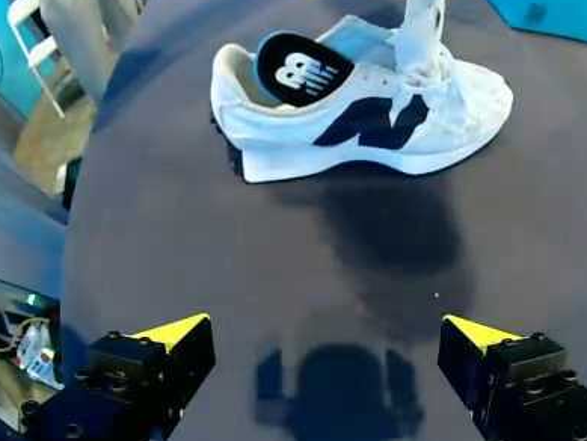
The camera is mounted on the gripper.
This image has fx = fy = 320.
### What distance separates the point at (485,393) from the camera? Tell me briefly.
Somewhere near 0.07 m.

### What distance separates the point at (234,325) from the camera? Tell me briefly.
Somewhere near 0.26 m.

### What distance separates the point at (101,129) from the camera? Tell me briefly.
Somewhere near 0.37 m.

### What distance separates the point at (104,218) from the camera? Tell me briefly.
Somewhere near 0.32 m.

